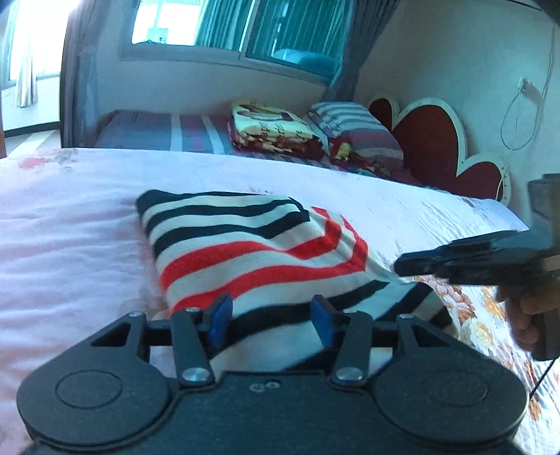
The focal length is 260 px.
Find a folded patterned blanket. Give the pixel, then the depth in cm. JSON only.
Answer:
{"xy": [273, 129], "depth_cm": 123.9}

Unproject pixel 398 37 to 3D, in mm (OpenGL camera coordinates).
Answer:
(1068, 1714, -1527)

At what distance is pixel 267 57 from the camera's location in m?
1.59

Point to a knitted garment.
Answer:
[244, 245]

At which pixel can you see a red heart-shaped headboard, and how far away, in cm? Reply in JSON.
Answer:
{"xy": [430, 139], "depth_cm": 145.0}

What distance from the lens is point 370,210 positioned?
1.520ft

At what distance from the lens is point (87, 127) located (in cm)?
123.0

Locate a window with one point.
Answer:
(228, 25)

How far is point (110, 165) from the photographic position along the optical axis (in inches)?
14.22

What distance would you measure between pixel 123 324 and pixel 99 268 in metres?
0.17

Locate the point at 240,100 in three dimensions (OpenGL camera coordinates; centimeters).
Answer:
(-22.7, 94.9, -161.4)

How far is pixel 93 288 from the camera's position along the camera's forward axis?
7.65 inches

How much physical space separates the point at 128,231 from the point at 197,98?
162.0 centimetres

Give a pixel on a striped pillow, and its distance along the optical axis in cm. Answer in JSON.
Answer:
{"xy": [354, 126], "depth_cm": 144.3}

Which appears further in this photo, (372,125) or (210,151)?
(372,125)

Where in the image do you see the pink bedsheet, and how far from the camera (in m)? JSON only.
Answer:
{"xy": [70, 228], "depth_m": 0.235}

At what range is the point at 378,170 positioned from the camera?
57.83 inches

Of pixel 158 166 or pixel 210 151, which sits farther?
pixel 210 151

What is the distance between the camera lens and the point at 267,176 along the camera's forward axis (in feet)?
1.49

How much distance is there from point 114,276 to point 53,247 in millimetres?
91

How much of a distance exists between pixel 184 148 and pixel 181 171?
2.755 feet

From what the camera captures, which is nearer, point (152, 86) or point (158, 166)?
point (158, 166)

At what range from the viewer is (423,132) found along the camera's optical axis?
4.908 ft
